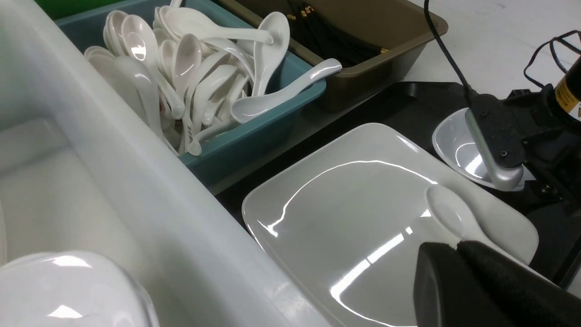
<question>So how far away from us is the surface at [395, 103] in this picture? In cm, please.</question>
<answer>59.9 cm</answer>
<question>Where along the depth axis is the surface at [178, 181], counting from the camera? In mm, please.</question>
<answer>282 mm</answer>
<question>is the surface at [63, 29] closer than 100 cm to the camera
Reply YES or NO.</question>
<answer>YES</answer>
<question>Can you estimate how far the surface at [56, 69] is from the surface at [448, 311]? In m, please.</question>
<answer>0.407 m</answer>
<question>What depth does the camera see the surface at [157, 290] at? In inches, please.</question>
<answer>14.8 in</answer>
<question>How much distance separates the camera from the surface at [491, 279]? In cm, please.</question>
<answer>9.6 cm</answer>
